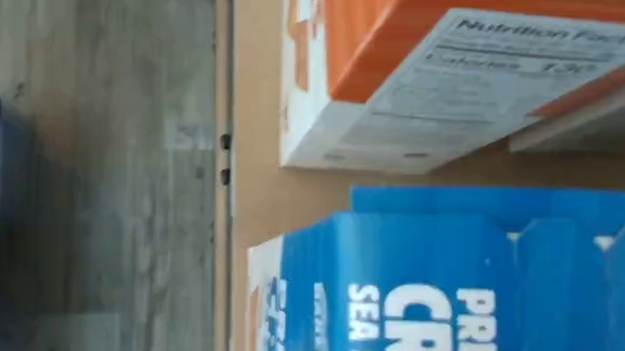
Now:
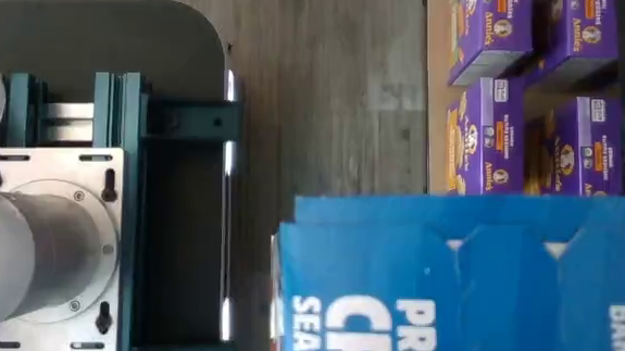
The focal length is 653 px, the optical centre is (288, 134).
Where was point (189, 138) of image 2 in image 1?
out of view
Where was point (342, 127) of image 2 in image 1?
[137, 166]
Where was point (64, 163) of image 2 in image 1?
out of view
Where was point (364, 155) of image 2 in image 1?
[158, 194]
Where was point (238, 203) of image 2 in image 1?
[24, 245]
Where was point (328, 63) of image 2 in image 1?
[124, 103]
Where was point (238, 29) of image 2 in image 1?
[31, 68]
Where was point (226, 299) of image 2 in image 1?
out of view
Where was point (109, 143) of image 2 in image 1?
out of view
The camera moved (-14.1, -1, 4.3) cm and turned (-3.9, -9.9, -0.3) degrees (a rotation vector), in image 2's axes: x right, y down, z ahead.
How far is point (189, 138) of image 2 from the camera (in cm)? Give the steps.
In image 1: out of view, so can't triangulate
Depth by eye ≈ 65.3 cm
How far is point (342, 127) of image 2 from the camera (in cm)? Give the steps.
In image 1: (137, 166)
Lens distortion: small
Without the rotation = (137, 166) rotated by (3.9, 9.9, 0.3) degrees = (252, 121)
Disparity in x = 252 − 342 = -90 px
Pixels from centre = 252 − 288 = -36 px
Depth = (focal length × move right − pixels from centre × move ahead) / disparity = (653 × (-14.1) − (-36) × 4.3) / (-90) = (-9207.3 − (-154.8)) / (-90) = -9052.5 / (-90) = 100.6 cm
